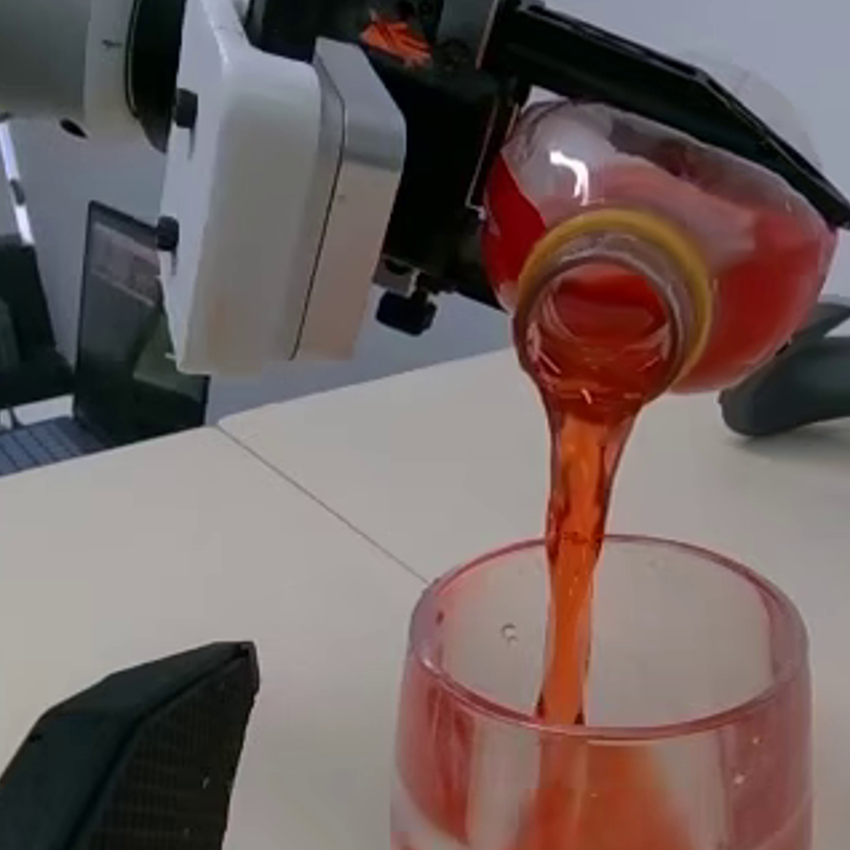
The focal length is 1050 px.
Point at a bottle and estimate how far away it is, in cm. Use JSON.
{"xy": [653, 260], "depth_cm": 16.7}
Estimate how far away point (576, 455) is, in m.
0.170
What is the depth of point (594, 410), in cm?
16.9
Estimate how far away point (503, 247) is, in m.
0.179
